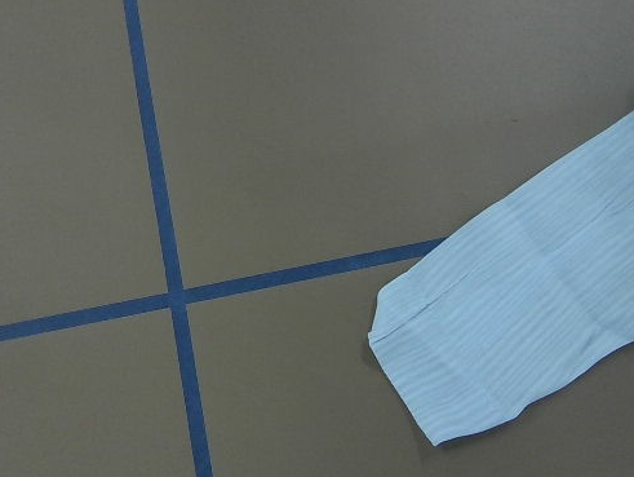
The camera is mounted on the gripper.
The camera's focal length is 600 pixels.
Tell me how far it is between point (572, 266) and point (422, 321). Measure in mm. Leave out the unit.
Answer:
111
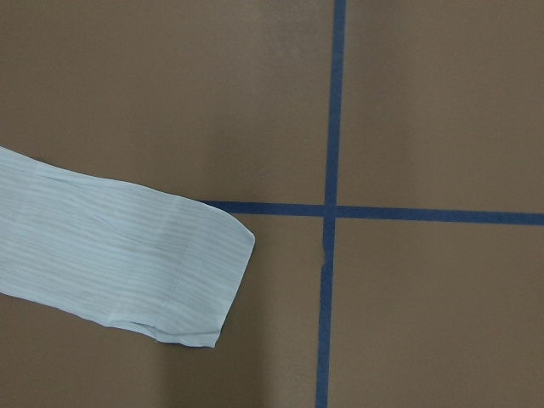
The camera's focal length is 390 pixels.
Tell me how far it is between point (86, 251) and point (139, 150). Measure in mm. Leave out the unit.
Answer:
100
